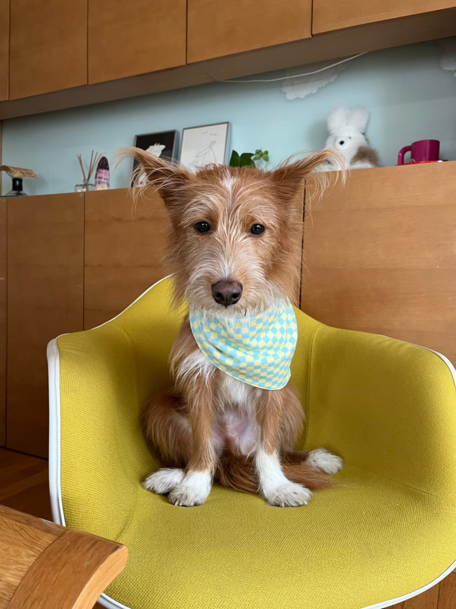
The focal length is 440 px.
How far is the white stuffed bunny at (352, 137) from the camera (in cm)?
222.5
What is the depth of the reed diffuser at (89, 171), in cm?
298.8
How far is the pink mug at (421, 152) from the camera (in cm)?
193.9
